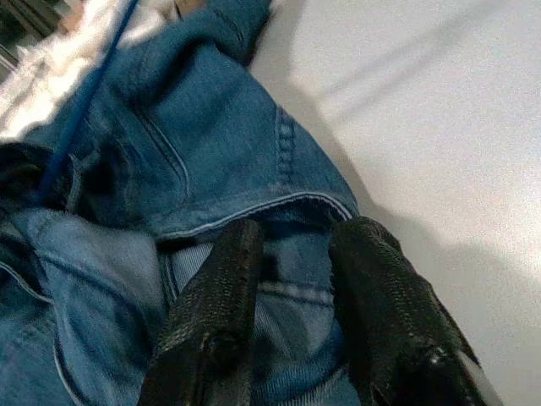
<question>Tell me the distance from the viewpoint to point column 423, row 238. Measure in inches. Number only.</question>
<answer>5.6</answer>
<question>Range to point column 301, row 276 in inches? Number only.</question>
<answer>4.8</answer>
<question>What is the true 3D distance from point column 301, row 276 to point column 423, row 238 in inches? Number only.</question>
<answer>2.3</answer>
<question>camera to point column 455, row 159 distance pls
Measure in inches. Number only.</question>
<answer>6.1</answer>
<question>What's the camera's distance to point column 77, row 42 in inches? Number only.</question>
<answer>19.0</answer>
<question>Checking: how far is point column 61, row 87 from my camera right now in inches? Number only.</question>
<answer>18.7</answer>
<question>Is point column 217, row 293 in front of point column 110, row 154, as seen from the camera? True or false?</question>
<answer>True</answer>
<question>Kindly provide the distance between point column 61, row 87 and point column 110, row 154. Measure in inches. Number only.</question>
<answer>13.2</answer>
